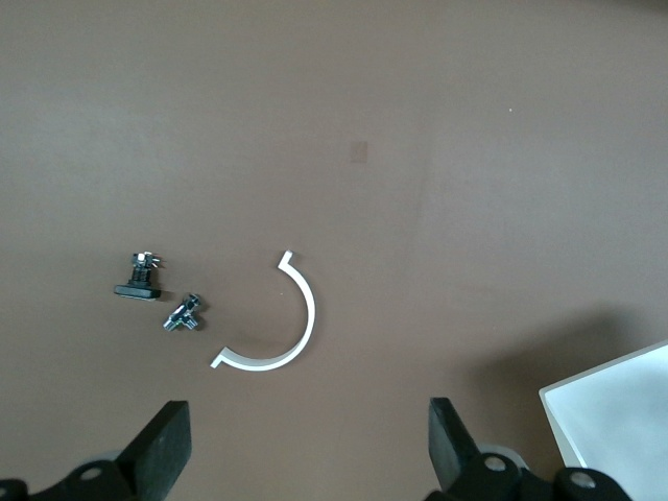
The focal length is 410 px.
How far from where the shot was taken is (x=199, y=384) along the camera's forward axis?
0.58 m

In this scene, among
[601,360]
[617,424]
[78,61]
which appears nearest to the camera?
[617,424]

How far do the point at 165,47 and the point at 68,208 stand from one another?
0.26 m

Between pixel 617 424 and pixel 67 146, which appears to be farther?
pixel 67 146

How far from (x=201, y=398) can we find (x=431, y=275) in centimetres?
37.7

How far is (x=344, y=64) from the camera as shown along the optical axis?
541 mm

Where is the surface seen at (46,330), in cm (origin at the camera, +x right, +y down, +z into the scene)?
(-41.8, 10.8, 57.6)

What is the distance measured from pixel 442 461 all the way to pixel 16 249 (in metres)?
0.66

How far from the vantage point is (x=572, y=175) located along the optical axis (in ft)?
1.83

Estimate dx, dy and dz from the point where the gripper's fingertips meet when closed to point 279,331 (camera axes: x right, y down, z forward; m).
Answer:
(-0.073, 0.047, 0.414)

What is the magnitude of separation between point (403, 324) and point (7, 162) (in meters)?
0.59

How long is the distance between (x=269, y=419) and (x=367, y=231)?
309 millimetres

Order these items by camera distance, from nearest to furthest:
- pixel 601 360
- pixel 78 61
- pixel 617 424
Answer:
pixel 617 424, pixel 78 61, pixel 601 360

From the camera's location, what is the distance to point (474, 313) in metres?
0.58

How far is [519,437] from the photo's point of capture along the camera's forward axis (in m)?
0.59

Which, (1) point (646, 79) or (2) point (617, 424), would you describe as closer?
(2) point (617, 424)

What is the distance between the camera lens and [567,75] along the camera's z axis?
0.55 meters

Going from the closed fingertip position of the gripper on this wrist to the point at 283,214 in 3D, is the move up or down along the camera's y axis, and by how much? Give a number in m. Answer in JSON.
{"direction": "up", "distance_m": 0.118}

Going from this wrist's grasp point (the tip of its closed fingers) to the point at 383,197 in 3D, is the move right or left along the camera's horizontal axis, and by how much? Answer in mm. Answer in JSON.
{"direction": "right", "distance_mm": 74}

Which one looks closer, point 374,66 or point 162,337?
point 374,66

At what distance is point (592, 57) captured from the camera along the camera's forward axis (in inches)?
21.35

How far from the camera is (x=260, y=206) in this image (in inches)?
22.06

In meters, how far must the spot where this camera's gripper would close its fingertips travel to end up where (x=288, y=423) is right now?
0.47

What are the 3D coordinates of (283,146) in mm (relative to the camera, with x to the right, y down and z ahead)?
(-74, -148, 552)

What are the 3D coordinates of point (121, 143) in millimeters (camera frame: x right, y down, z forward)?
(-296, -153, 551)

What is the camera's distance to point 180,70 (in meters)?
0.54

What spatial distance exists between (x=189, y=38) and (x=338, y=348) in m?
0.47
